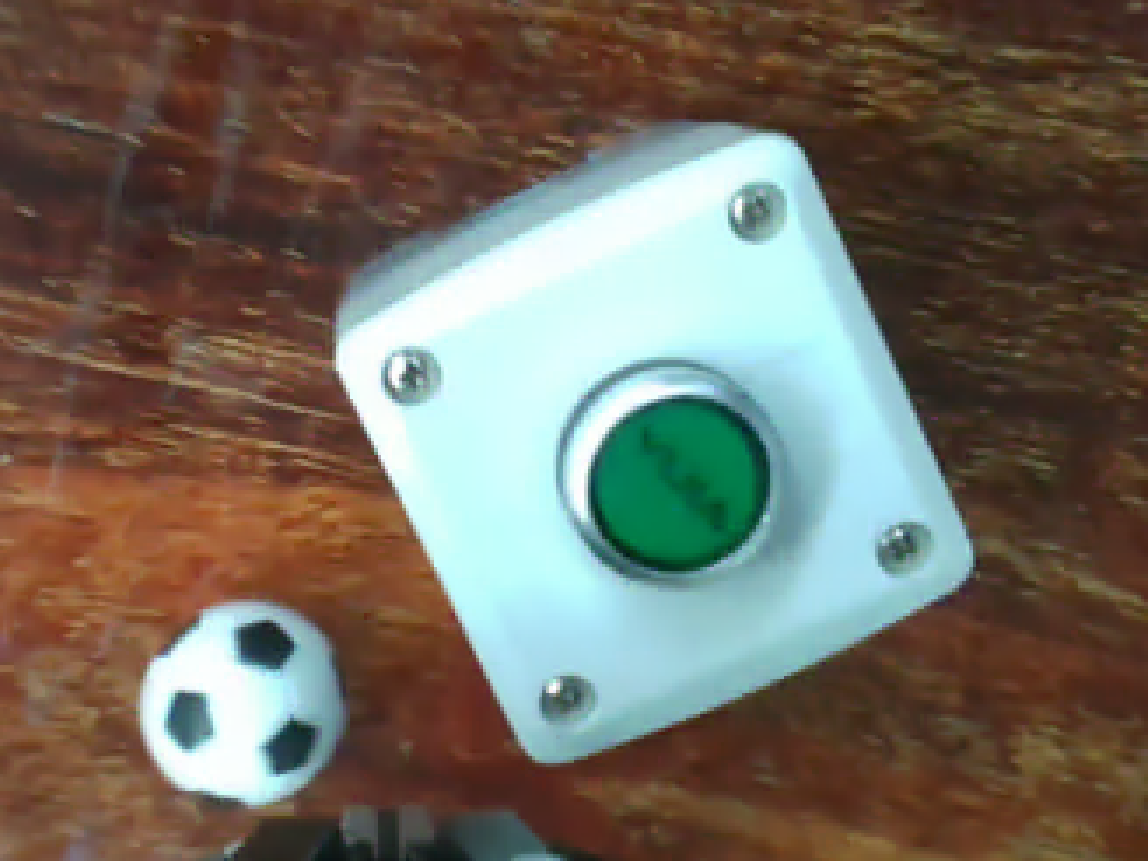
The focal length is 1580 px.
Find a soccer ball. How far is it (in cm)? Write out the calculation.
Location: (239, 691)
Opposite edges: (141, 703), (341, 703)
Apparent size = 341 - 141 = 200 px
True size ≈ 3.6 cm
Distance = focal length · true size / apparent size = 1580 · 3.6 / 200 = 28.4 cm
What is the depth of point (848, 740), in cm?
30.6
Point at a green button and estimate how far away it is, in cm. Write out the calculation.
Location: (680, 467)
Opposite edges: (593, 484), (768, 484)
Apparent size = 768 - 593 = 175 px
True size ≈ 2.3 cm
Distance = focal length · true size / apparent size = 1580 · 2.3 / 175 = 20.8 cm
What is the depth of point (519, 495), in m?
0.22
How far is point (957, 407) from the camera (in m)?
0.29
